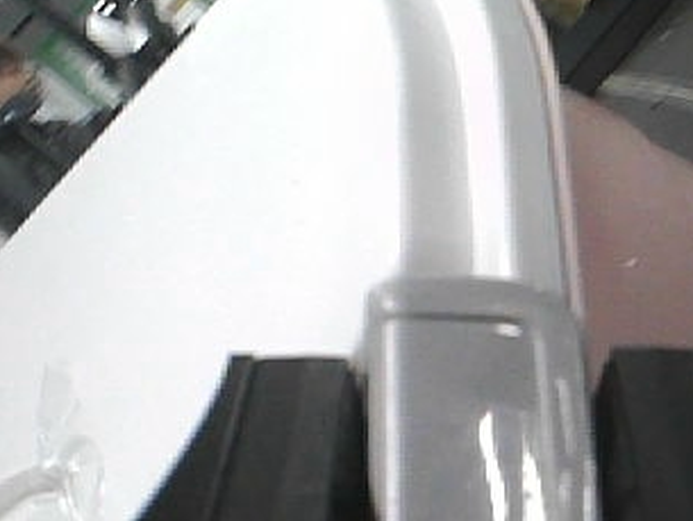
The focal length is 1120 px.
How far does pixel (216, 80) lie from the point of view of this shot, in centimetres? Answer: Looking through the camera, pixel (216, 80) is about 18.8 cm away.
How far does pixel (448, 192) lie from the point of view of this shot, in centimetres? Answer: Looking through the camera, pixel (448, 192) is about 11.8 cm away.
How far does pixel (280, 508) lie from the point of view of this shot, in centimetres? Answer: Looking through the camera, pixel (280, 508) is about 8.6 cm away.
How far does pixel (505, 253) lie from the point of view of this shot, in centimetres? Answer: Looking through the camera, pixel (505, 253) is about 11.2 cm away.
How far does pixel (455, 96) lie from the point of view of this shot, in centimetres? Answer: Looking through the camera, pixel (455, 96) is about 12.8 cm away.
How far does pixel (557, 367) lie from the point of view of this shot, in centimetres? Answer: Looking through the camera, pixel (557, 367) is about 10.5 cm away.
